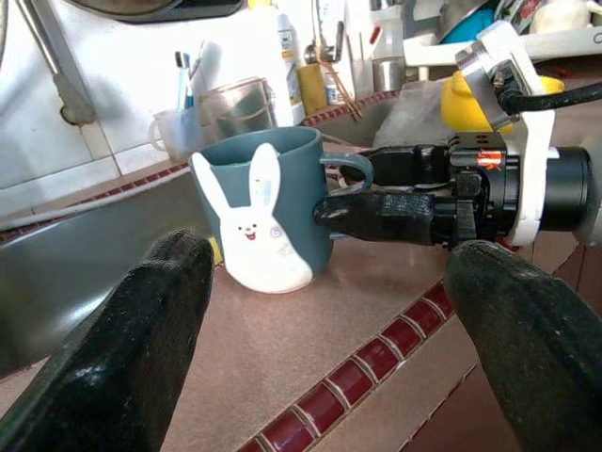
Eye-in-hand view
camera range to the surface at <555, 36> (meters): 0.645
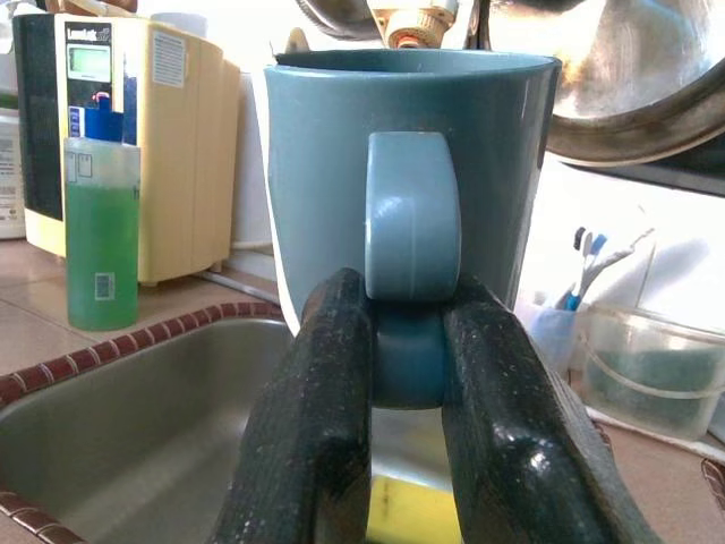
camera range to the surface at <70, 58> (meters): 0.481
